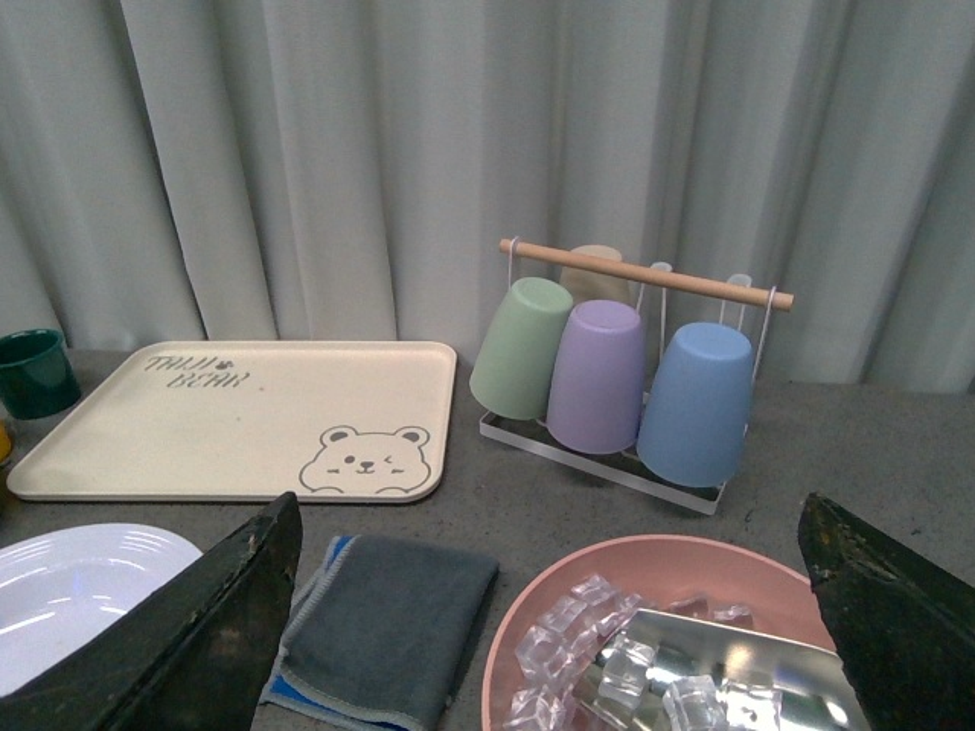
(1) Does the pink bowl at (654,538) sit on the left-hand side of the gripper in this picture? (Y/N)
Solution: N
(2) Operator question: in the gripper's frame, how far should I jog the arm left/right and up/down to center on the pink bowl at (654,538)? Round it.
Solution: 9cm to the right / 18cm down
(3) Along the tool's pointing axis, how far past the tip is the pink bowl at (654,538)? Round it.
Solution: 17cm
